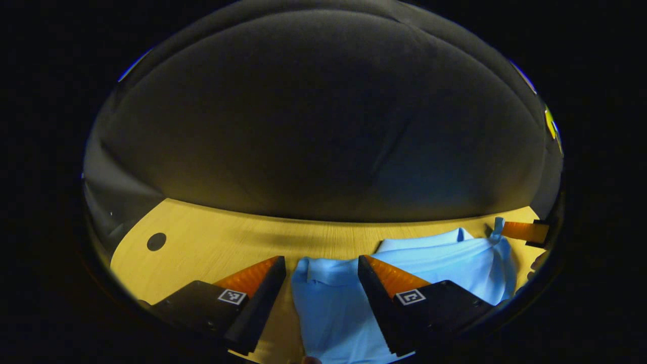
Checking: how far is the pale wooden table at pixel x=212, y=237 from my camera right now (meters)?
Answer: 0.195 meters.
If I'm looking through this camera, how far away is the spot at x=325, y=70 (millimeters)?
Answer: 73 millimeters.
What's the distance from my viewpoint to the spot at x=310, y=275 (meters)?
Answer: 0.157 meters.
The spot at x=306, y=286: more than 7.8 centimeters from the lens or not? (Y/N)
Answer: Y.
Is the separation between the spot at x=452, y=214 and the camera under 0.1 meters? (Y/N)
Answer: N.
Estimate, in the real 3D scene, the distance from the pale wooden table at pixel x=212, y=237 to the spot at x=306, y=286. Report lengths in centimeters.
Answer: 16.3 centimeters.
